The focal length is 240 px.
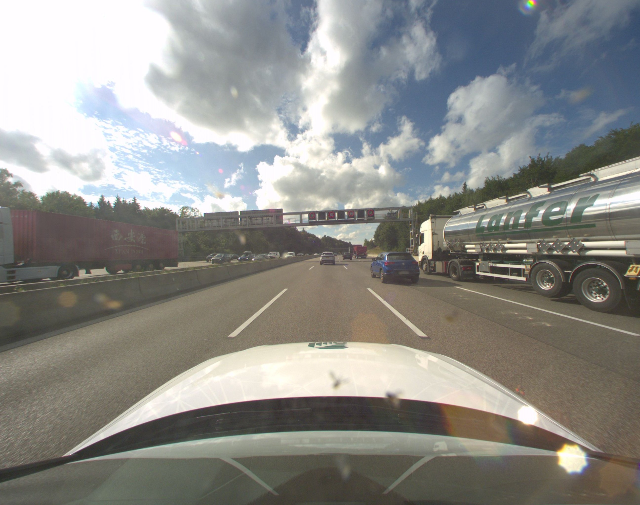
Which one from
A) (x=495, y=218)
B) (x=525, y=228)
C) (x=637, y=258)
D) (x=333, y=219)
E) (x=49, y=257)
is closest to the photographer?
(x=637, y=258)

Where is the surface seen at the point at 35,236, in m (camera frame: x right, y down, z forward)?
(-16.59, -0.82, 13.76)

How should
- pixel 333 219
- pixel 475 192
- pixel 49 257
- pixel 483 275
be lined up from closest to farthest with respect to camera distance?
pixel 483 275 → pixel 49 257 → pixel 333 219 → pixel 475 192

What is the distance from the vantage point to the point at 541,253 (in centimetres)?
752

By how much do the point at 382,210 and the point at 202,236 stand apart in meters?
57.9

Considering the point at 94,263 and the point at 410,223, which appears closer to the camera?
the point at 94,263

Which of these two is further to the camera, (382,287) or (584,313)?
(382,287)

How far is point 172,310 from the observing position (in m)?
6.49

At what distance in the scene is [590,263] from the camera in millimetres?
6099

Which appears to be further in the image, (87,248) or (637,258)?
(87,248)

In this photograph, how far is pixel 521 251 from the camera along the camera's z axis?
27.1ft

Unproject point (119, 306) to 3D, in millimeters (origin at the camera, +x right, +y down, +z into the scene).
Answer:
(-5881, 1555, 6859)

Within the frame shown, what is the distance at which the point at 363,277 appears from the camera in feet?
46.7

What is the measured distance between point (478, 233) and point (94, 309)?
13634mm

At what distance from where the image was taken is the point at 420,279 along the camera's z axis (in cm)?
1018

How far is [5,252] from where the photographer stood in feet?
38.7

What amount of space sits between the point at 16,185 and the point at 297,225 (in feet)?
142

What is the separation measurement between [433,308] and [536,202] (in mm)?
5235

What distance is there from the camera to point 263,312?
6.15 m

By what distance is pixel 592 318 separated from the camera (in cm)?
522

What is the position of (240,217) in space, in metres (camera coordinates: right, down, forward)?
(-17.38, -6.83, 49.60)

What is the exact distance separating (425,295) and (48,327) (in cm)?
986

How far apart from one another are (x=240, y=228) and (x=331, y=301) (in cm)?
4471
